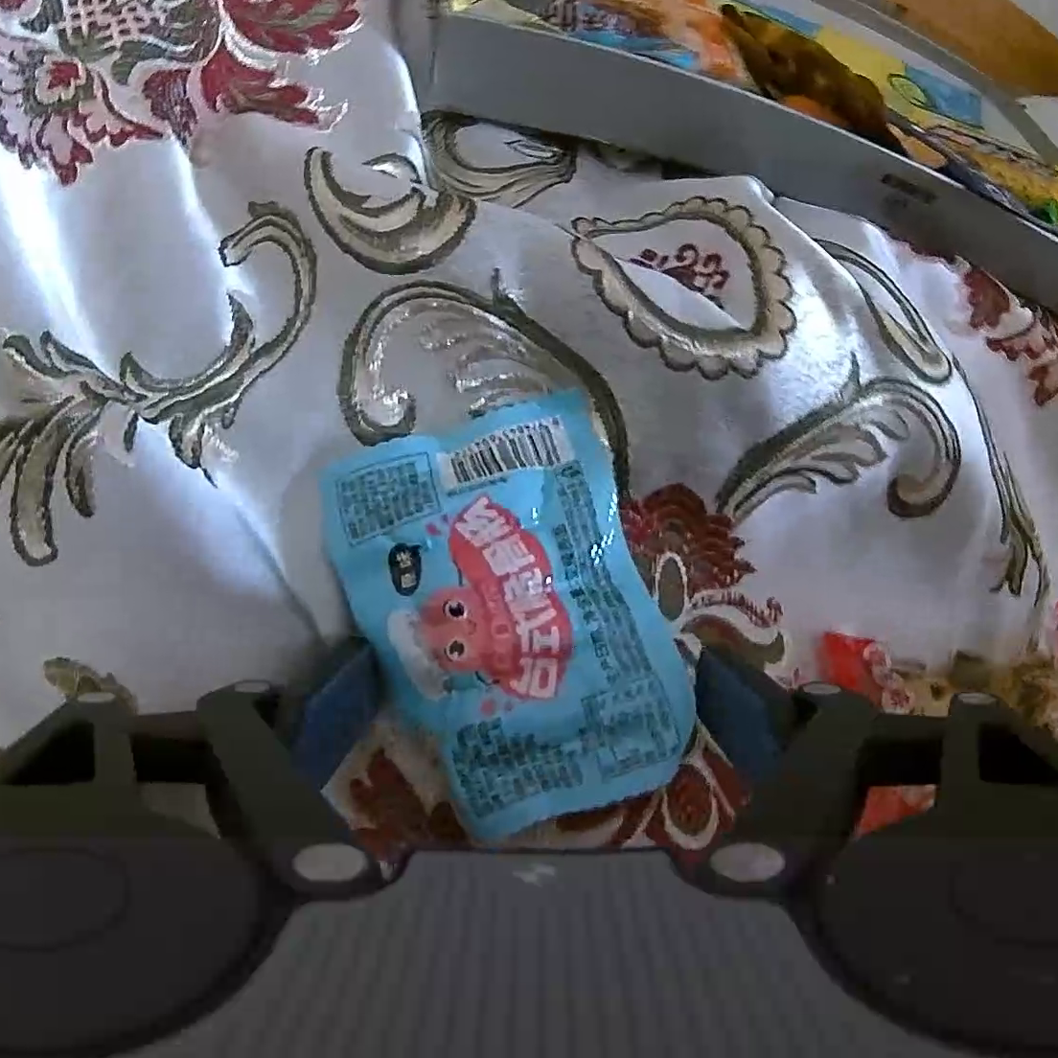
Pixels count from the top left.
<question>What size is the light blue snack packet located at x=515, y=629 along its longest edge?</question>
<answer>approximately 0.084 metres</answer>
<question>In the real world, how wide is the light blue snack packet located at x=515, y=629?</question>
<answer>approximately 0.058 metres</answer>
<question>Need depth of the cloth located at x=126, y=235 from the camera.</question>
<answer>approximately 0.147 metres</answer>
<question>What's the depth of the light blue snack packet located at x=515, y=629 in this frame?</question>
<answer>approximately 0.143 metres</answer>
